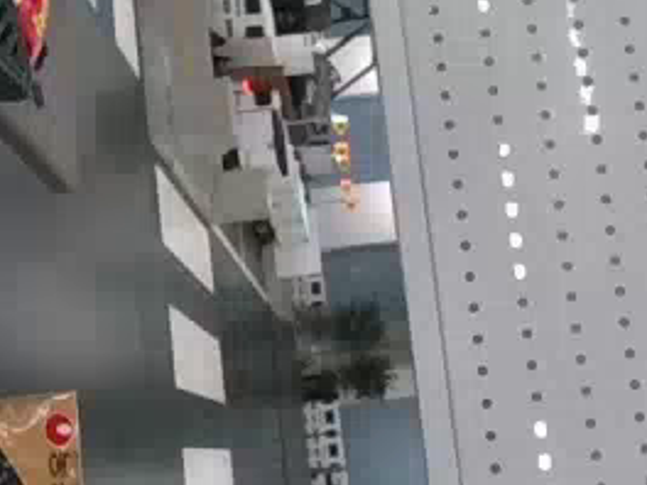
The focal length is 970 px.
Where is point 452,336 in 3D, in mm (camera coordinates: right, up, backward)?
(64, -47, -471)

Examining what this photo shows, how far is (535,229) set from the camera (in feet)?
1.587

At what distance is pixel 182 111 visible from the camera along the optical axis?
6.381 meters

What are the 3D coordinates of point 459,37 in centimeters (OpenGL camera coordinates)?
(7.2, 10.6, -51.2)

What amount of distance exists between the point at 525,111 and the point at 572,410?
0.511 ft

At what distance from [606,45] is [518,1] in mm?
52

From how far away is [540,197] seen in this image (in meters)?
0.488

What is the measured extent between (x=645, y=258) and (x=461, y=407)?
0.121 m

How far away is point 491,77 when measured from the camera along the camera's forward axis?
50.5cm

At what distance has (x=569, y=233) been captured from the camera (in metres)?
0.482

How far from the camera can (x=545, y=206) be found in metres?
0.486

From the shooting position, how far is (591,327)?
0.469 meters

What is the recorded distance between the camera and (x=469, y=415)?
46.0 centimetres

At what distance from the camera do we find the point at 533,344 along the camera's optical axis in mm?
468

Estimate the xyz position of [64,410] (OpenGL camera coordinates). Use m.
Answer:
(-0.116, -0.077, -0.445)
